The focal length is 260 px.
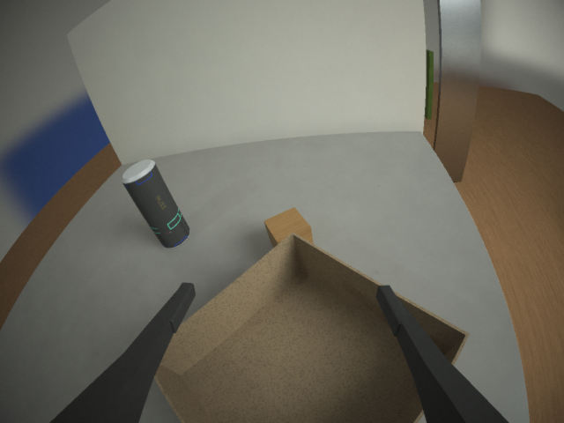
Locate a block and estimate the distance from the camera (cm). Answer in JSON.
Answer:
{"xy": [287, 226], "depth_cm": 30.1}

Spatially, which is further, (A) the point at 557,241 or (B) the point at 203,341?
(A) the point at 557,241

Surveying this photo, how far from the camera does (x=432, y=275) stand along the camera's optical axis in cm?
25.4

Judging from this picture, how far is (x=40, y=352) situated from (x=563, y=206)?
2.77 meters

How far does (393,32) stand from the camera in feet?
1.28

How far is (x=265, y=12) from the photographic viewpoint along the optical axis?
15.93 inches

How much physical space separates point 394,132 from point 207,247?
455 millimetres

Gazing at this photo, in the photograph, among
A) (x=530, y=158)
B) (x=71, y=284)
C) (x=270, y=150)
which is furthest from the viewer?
(x=530, y=158)

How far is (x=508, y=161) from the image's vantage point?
1.66 meters

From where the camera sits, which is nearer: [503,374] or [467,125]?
[503,374]

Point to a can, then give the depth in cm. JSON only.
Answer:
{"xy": [156, 204], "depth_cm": 31.7}

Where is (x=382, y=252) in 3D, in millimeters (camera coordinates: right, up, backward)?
(123, -50, -295)

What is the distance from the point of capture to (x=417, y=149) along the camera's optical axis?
1.488 feet

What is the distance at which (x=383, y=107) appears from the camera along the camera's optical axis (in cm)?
50.4

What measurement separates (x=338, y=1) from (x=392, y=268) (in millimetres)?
478

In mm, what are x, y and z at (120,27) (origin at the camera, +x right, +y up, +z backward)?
(-398, 452, -429)

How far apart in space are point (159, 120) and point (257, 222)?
1.483 feet

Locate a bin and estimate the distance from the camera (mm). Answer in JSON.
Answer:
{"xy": [297, 347], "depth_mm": 227}

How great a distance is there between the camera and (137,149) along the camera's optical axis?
679 mm

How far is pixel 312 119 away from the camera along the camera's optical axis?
0.56m
